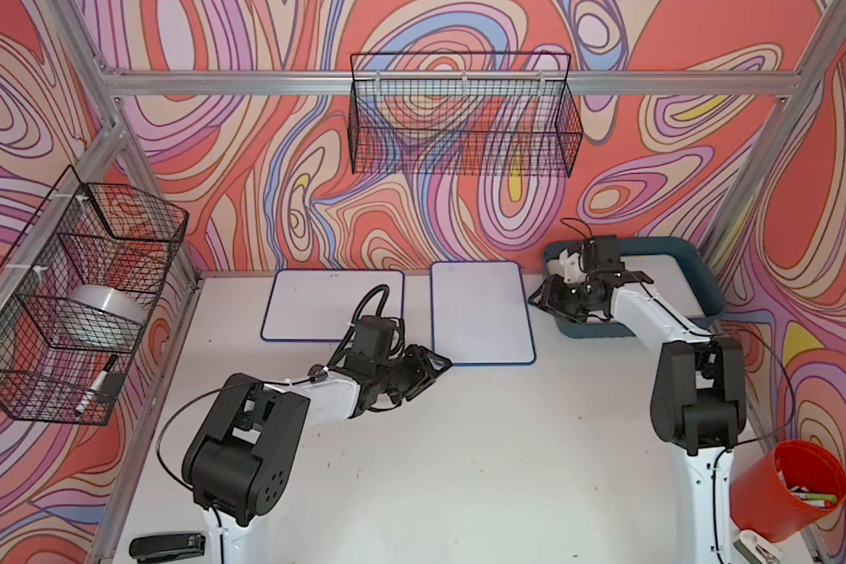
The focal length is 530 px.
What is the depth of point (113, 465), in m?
0.967
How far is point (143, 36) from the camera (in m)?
0.862
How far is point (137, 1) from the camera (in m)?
0.824
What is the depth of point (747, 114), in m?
0.975
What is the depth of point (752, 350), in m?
1.075
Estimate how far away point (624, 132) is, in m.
1.010
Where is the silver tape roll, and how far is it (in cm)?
(93, 318), 70.9 cm
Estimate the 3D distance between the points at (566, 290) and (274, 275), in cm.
65.8
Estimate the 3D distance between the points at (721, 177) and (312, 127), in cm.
82.6
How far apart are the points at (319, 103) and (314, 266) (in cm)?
39.2
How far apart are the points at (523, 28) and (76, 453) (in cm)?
100.3
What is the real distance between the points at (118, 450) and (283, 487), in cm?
59.2
